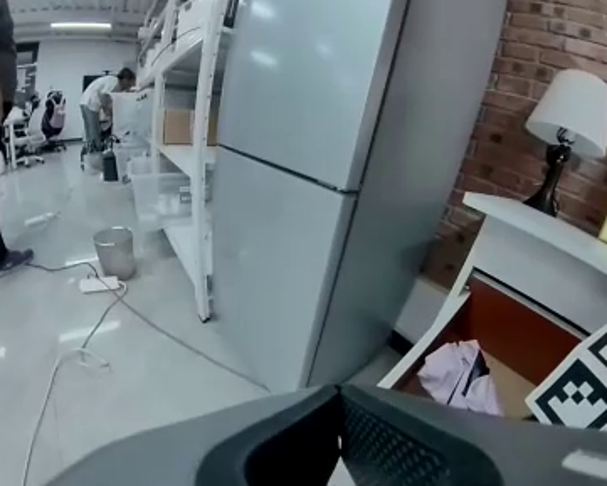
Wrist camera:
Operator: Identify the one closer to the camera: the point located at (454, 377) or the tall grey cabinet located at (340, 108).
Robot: The point located at (454, 377)
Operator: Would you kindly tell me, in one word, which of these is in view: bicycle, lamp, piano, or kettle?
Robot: Lamp
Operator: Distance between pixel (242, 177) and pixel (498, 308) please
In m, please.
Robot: Approximately 0.567 meters
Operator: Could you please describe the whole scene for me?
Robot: This is an indoor workspace with a shiny pale floor, a tall two-door fridge in the middle and metal shelving beside it. On the right, a lamp stands on a white piece of furniture with an open drawer, in front of a brick wall. People can be seen on the left, and cables run across the floor.
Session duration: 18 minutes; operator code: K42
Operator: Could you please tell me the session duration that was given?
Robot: 18 minutes
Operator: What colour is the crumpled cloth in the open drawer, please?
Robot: Pale pink or lilac
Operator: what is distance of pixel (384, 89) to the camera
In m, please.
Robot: Approximately 0.337 meters
